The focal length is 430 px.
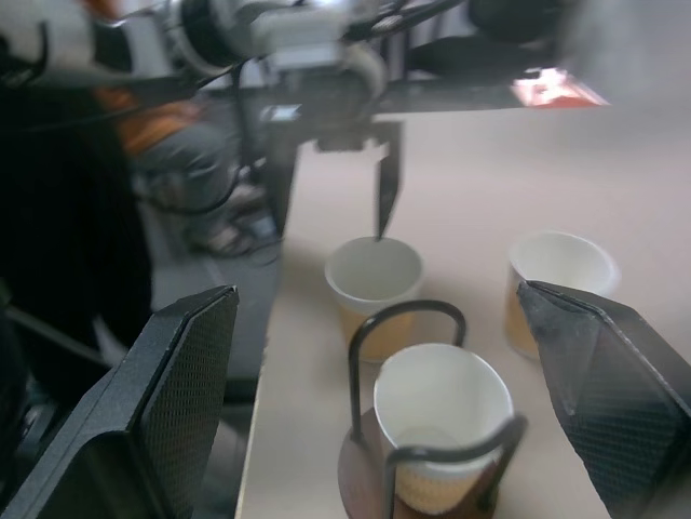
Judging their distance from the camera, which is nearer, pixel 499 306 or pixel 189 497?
pixel 189 497

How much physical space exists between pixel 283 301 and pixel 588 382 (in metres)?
0.337

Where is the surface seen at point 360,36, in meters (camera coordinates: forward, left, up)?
(0.243, -0.012, 0.129)

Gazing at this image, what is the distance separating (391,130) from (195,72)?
0.174 m

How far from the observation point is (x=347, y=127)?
27.8 centimetres

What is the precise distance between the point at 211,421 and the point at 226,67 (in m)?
0.325

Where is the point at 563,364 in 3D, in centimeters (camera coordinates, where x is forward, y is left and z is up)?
(8.3, -4.4, -2.1)

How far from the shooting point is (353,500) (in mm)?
257

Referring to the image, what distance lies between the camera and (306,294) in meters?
0.401

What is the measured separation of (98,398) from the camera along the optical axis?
6.0cm

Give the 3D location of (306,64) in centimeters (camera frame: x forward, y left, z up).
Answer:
(25.0, 2.0, 11.5)

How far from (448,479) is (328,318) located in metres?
0.193

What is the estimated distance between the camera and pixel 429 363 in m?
0.235

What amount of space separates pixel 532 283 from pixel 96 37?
352 mm

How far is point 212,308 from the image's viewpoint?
0.272 feet

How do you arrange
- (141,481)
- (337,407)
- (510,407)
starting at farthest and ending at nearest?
(337,407) → (510,407) → (141,481)

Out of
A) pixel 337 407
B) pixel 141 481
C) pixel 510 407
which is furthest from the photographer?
pixel 337 407

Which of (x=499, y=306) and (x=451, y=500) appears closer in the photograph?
(x=451, y=500)

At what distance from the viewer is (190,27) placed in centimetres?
31.4

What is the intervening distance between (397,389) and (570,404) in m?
0.157

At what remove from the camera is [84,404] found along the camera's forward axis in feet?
0.196

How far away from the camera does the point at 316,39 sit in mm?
240

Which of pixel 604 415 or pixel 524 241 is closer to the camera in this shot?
pixel 604 415
